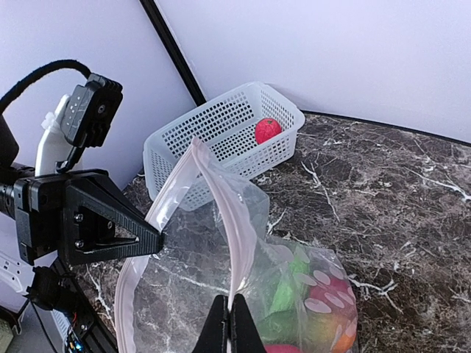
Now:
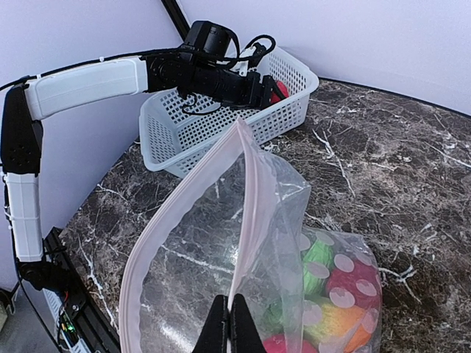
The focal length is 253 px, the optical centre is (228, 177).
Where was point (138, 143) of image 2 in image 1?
[142, 176]
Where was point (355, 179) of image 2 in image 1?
[339, 205]
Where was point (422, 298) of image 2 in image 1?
[404, 309]
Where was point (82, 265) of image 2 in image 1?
[89, 288]
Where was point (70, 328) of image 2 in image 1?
[78, 347]
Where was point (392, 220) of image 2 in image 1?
[374, 241]
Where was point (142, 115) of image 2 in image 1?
[145, 150]
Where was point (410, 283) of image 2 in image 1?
[391, 295]
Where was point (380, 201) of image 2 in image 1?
[363, 224]
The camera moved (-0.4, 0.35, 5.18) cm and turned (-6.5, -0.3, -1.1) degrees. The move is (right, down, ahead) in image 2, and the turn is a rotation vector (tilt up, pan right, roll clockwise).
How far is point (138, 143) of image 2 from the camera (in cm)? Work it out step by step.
Same point in image 1: (142, 176)
Lens distortion: small
Without the rotation = (142, 176) rotated by (6.5, 0.3, 1.1) degrees = (143, 146)
Shift in x = 143 − 138 = 5 px, too small to triangulate
Depth ≈ 67.2 cm
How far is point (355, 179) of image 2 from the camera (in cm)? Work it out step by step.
Same point in image 1: (339, 205)
Lens distortion: too large to triangulate
Depth ≈ 38.6 cm
